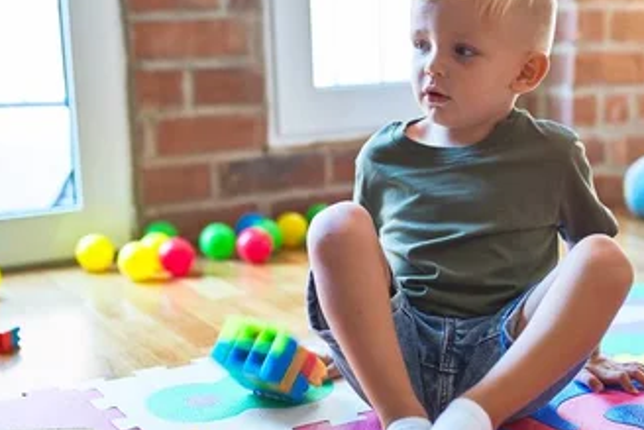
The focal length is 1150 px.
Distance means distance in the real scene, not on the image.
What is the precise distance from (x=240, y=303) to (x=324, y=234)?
734 mm

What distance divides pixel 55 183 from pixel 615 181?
1255 mm

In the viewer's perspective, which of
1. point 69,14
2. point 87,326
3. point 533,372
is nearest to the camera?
point 533,372

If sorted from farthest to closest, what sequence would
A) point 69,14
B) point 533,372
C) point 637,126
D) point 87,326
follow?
point 637,126
point 69,14
point 87,326
point 533,372

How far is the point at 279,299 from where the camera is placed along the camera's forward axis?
1.93 metres

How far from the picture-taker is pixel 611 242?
1154 mm

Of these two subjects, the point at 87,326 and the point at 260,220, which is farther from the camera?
the point at 260,220

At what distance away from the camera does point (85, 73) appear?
7.27 ft

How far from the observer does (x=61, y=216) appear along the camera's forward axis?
225 centimetres

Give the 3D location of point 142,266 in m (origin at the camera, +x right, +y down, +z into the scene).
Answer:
(-0.32, 0.09, 2.09)

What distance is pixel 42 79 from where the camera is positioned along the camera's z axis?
226cm

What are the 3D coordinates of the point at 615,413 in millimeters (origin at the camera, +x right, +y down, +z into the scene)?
(334, 226, 1291)

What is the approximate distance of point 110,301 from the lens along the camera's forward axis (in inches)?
77.3

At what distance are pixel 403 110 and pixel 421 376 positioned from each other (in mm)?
1339

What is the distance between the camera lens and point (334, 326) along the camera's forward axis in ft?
3.93

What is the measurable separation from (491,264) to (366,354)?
205 millimetres

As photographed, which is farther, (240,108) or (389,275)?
(240,108)

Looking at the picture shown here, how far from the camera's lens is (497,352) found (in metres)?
1.23

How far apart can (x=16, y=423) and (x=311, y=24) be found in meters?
1.27

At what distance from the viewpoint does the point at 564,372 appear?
115cm

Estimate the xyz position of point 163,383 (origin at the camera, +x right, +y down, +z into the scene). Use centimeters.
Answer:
(-20, 22, 149)

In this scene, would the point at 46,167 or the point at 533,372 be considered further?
the point at 46,167

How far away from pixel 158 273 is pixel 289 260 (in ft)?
0.88
